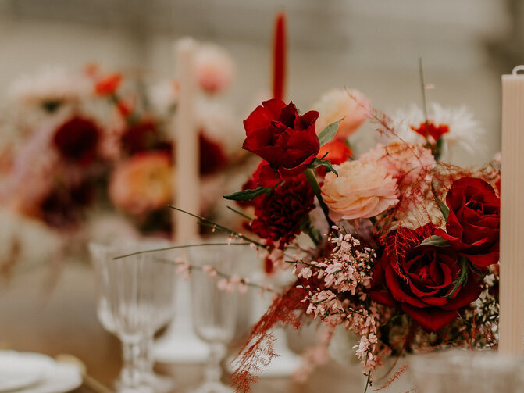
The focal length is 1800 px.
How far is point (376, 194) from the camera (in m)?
1.603
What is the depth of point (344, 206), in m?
1.606
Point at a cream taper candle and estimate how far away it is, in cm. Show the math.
Position in the image: (513, 212)
Opposite edges: (511, 352), (519, 66)
Apparent size = √((519 - 511)² + (352 - 66)²) = 286 px
True size ≈ 24.0 cm
Depth = focal length · true size / apparent size = 1800 · 24.0 / 286 = 151.0 cm
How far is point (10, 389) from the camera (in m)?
1.896
